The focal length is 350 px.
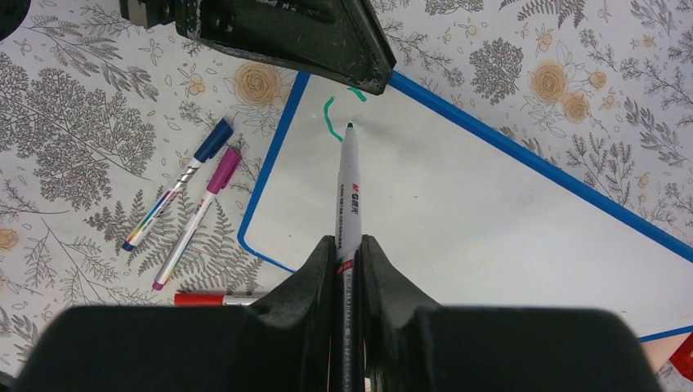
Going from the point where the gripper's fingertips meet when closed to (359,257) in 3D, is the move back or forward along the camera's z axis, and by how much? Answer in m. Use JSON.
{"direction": "back", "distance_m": 0.028}

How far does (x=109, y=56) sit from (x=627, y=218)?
38.3cm

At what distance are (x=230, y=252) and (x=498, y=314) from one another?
319 mm

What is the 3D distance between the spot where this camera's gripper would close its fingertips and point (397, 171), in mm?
72

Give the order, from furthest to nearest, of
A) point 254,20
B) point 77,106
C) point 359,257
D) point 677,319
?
point 77,106
point 677,319
point 254,20
point 359,257

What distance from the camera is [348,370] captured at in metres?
0.091

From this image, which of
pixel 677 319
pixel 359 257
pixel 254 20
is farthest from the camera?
pixel 677 319

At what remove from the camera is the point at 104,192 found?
30.2 cm

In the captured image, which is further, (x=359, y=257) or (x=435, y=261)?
(x=435, y=261)

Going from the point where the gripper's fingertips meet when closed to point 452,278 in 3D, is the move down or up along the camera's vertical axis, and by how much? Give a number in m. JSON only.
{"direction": "down", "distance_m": 0.042}

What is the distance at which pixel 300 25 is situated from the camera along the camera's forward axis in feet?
0.468

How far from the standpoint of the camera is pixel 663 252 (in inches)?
7.73

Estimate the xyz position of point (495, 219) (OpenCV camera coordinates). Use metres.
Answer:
(0.089, 0.012, 0.216)

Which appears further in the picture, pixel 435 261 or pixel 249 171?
pixel 249 171

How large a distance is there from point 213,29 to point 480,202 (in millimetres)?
164

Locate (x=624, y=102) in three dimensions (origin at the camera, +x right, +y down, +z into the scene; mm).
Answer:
(294, -104, 374)

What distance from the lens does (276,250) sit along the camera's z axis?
296mm

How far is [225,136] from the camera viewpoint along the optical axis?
30.5cm

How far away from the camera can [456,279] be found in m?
0.273

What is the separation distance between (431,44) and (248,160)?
0.667 ft

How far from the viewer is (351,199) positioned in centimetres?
14.2

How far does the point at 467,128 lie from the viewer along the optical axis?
167 mm

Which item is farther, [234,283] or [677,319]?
[234,283]

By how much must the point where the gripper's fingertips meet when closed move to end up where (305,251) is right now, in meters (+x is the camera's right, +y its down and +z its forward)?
(-0.036, 0.023, 0.139)

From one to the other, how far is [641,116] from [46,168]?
1.907ft

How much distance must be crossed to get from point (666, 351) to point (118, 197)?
1.897 feet

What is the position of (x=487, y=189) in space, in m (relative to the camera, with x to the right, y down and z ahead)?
(0.077, -0.006, 0.198)
